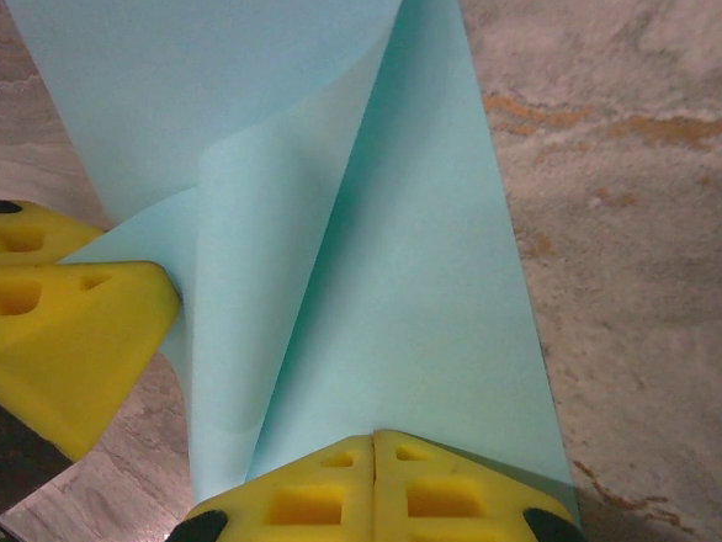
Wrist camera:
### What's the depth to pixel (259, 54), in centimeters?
7.8 centimeters

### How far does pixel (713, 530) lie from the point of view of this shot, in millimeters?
62 millimeters

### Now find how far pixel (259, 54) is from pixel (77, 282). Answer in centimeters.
5.8 centimeters

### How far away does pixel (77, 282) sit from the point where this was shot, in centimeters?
9.6 centimeters

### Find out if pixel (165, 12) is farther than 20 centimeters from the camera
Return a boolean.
false

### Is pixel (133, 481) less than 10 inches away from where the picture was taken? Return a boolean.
true

